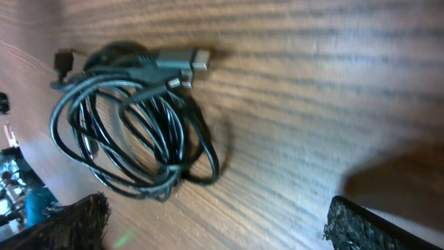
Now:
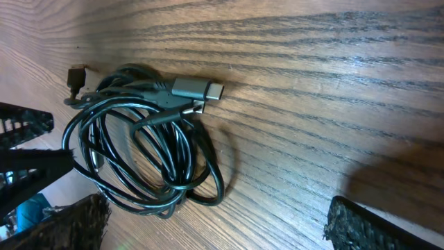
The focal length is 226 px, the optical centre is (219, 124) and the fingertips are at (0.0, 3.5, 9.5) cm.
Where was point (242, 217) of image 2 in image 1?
[239, 195]
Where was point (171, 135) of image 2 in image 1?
[161, 114]
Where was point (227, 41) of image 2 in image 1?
[214, 5]
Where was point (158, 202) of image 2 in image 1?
[154, 185]
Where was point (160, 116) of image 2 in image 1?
[146, 90]
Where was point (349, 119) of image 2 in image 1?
[349, 80]
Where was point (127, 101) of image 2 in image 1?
[113, 79]
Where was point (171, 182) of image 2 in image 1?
[165, 163]
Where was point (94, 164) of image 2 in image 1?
[87, 151]
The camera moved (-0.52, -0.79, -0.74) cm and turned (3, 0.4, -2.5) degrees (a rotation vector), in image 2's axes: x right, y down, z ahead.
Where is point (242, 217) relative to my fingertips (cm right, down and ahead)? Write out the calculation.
In image 1: (239, 195)
Lens distortion: small
Corrected for the turn = (239, 195) rotated by (-3, -0.4, 2.5) degrees = (234, 209)
Parallax in x = 234 − 242 = -8 px, too small to triangulate
Estimated depth ≈ 14.6 cm
Right of the camera = (x − centre x) × depth ÷ focal length = (242 − 219) × 14.6 ÷ 226 = 1.5 cm
Down from the camera = (y − centre y) × depth ÷ focal length = (217 − 124) × 14.6 ÷ 226 = 6.0 cm
From the fingertips = (right, down, depth) − fingertips = (1.5, 6.0, 14.6) − (0.0, 3.5, 9.5) = (1.5, 2.5, 5.1) cm
Between the fingers? no
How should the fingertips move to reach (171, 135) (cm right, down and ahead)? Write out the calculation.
In image 1: (161, 114)
Lens distortion: small
Corrected for the turn = (161, 114) rotated by (-3, -0.4, 2.5) degrees = (160, 123)
Parallax in y = 123 − 135 = -12 px
Pixels from centre = 123 − 124 = -1 px
Depth = (focal length × move down − pixels from centre × move ahead) ÷ parallax = (226 × (-0.79) − (-1) × (-0.74)) ÷ (-12) = (-178.54 − 0.74) ÷ (-12) = -179.28 ÷ (-12) = 14.9 cm
Right of the camera = (x − centre x) × depth ÷ focal length = (171 − 219) × 14.9 ÷ 226 = -3.2 cm
Down from the camera = (y − centre y) × depth ÷ focal length = (135 − 124) × 14.9 ÷ 226 = 0.7 cm
From the fingertips = (right, down, depth) − fingertips = (-3.2, 0.7, 14.9) − (0.0, 3.5, 9.5) = (-3.2, -2.8, 5.4) cm
Between the fingers? no
